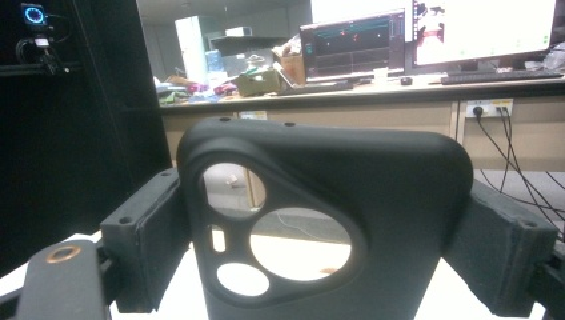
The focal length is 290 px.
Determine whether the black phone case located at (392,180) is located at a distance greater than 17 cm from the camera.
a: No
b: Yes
a
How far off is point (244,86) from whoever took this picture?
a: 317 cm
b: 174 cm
b
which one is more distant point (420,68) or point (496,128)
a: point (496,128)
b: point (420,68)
b
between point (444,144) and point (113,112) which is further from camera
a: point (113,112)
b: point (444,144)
a
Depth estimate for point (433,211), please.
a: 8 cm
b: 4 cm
a
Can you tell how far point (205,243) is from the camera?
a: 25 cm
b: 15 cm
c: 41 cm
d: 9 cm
d
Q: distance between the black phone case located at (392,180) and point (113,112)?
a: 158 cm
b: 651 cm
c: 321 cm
a
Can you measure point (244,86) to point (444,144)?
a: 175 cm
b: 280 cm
a
